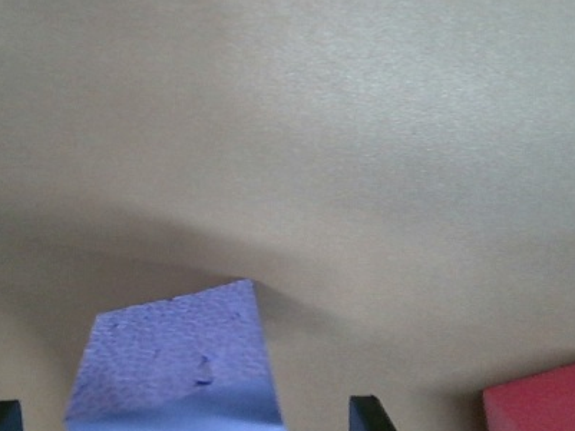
**From fingertips to the purple block at 174,425, what's the distance in millimetres? A rough figure will do.**
The straight-line distance between the gripper tips and the purple block at 174,425 is 13 mm.

